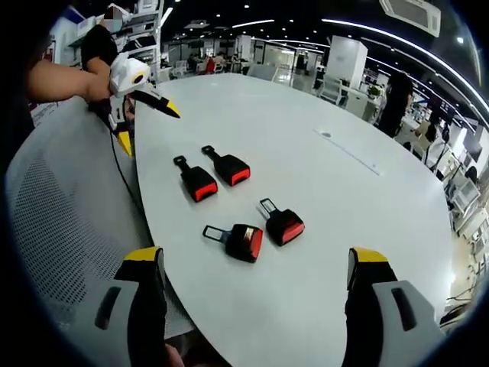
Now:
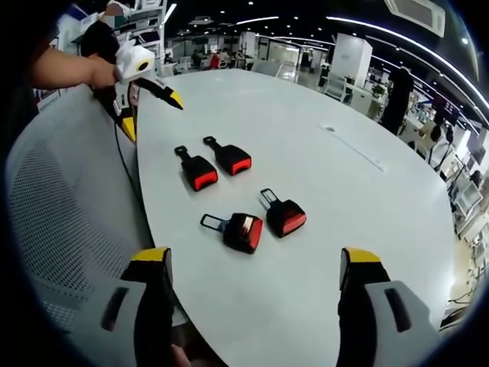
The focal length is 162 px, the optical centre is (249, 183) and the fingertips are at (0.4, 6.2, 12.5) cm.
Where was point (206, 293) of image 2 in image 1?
[211, 302]
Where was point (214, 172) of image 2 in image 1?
[214, 183]
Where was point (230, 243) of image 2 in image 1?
[232, 253]
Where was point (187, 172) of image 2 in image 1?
[187, 183]
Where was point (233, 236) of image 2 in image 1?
[235, 247]
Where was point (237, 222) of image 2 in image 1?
[238, 233]
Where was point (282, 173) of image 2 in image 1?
[280, 182]
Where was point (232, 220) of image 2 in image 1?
[234, 231]
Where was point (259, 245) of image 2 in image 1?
[260, 255]
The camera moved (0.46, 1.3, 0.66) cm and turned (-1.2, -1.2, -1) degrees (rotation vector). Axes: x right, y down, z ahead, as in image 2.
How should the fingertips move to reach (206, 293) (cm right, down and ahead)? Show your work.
Match in image 1: (211, 302)
Lens distortion: too large to triangulate
Depth ≈ 16.5 cm
Right of the camera ≈ -5.4 cm
Down from the camera ≈ 14.0 cm
From the fingertips = (right, down, depth) - fingertips = (-5.4, 14.0, 16.5) - (0.4, 6.2, 12.5) = (-5.8, 7.8, 4.0) cm
Between the fingers? no
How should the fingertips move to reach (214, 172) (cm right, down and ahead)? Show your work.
Match in image 1: (214, 183)
Lens distortion: small
Without the rotation = (214, 183) rotated by (1.2, 1.2, 1) degrees = (218, 179)
Disparity in y = 179 - 172 = 7 px, too small to triangulate
Depth ≈ 28.9 cm
Right of the camera ≈ -6.4 cm
Down from the camera ≈ -2.0 cm
From the fingertips = (right, down, depth) - fingertips = (-6.4, -2.0, 28.9) - (0.4, 6.2, 12.5) = (-6.8, -8.2, 16.4) cm
Between the fingers? no
